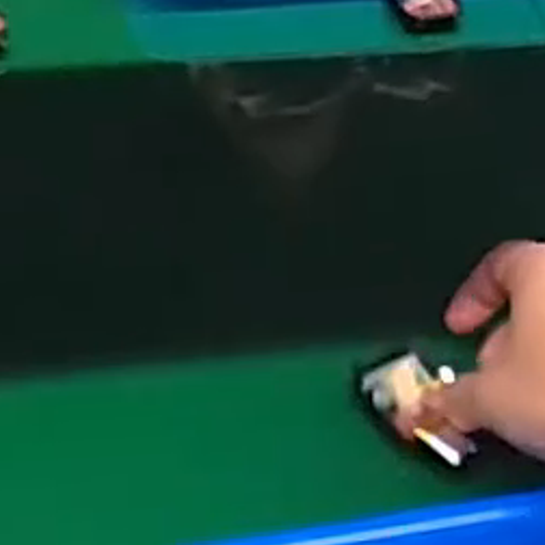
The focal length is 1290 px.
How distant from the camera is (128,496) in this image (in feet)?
1.870

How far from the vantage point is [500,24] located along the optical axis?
28.49 inches

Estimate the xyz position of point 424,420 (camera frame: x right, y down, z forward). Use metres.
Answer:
(0.060, 0.058, 0.511)

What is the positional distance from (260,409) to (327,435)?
0.032 metres

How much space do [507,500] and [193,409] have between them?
15.0 centimetres

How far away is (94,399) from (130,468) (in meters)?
0.034

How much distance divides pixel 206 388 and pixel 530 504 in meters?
0.157

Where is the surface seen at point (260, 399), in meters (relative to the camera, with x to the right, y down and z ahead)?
(-0.005, 0.055, 0.576)

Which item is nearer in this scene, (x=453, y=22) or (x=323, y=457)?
(x=323, y=457)

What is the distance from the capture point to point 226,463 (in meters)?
0.571

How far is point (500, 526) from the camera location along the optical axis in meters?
0.479

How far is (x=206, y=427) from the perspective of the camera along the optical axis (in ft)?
1.884

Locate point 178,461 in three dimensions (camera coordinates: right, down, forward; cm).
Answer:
(-4.0, 8.1, 57.3)

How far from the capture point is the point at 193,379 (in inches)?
22.67

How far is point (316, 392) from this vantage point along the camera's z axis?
57.3 centimetres

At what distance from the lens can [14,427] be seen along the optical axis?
56.4 cm

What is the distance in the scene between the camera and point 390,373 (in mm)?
526

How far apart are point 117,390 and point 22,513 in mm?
63

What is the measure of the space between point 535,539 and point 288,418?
134 mm
